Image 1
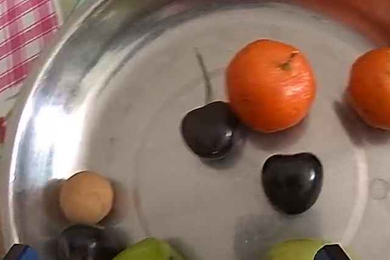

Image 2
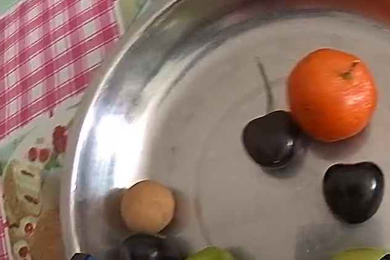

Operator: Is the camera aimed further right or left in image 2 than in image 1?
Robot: left
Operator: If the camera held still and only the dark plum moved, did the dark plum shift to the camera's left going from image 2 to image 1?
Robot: yes
